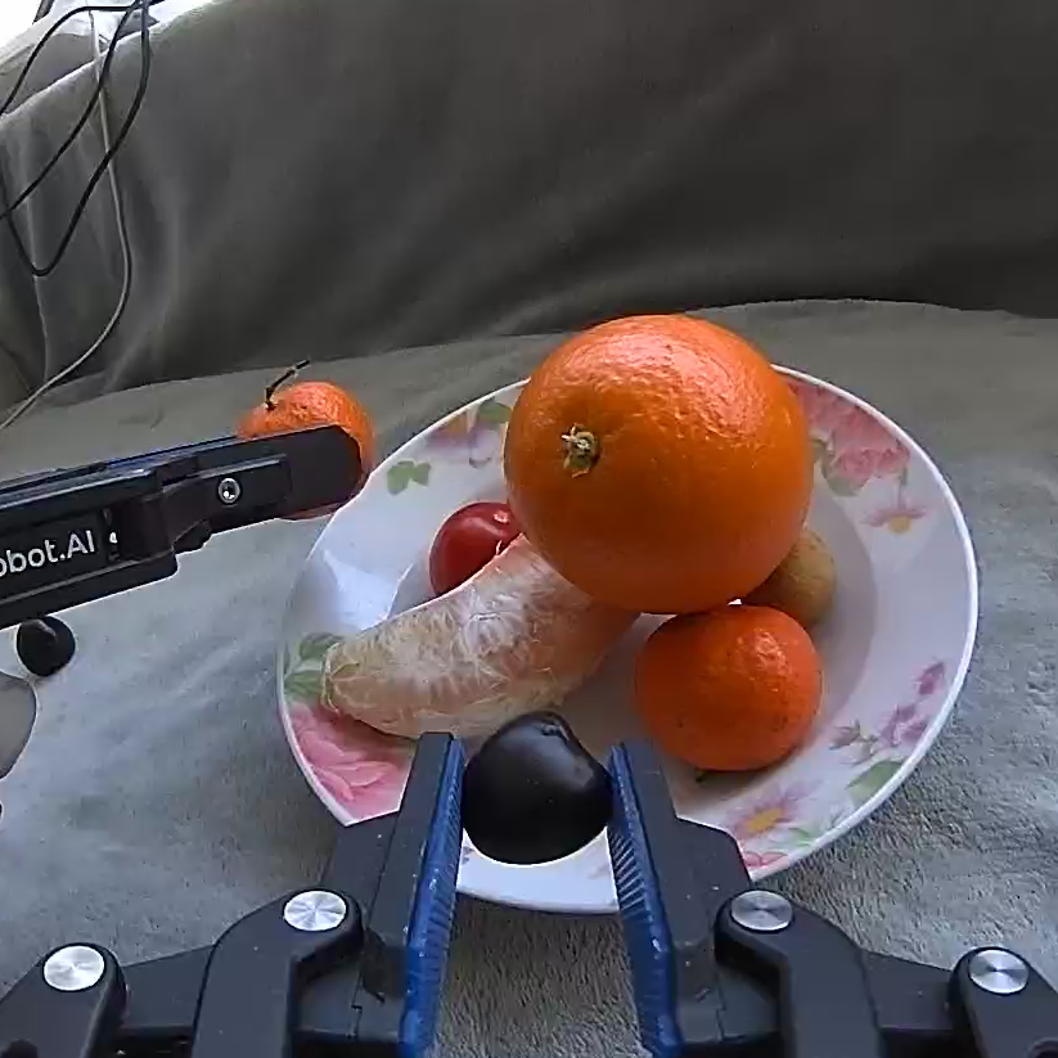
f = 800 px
[request] Does the small brownish-yellow round fruit seen at (801, 581) need to be pushed right or left to be horizontally centred in the photo?
[reply] Left
[request] Assuming the smaller orange mandarin stays put, should the large round orange seen at (660, 463) be carried down or up in the picture to reach it?
[reply] Down
[request] Down or up: in the picture, where is the peeled pale citrus segment compared with the large round orange seen at (660, 463)?
[reply] Down
[request] In the wrist camera image, does the smaller orange mandarin need to be moved right or left to be at the peeled pale citrus segment?
[reply] Left
[request] In the picture, would the small brownish-yellow round fruit seen at (801, 581) be moved right or left to get to the red cherry tomato seen at (471, 540)?
[reply] Left
[request] Considering the location of the small brownish-yellow round fruit seen at (801, 581), what displacement along the camera's left/right, up/down and forward/back would the large round orange seen at (660, 463) need to reach it? Roughly is fine.
[reply] Right by 4 cm / down by 2 cm / forward by 4 cm
[request] In this gripper camera view, is the smaller orange mandarin too wide to fit between fingers that open to 2 cm? Yes or no?
[reply] Yes
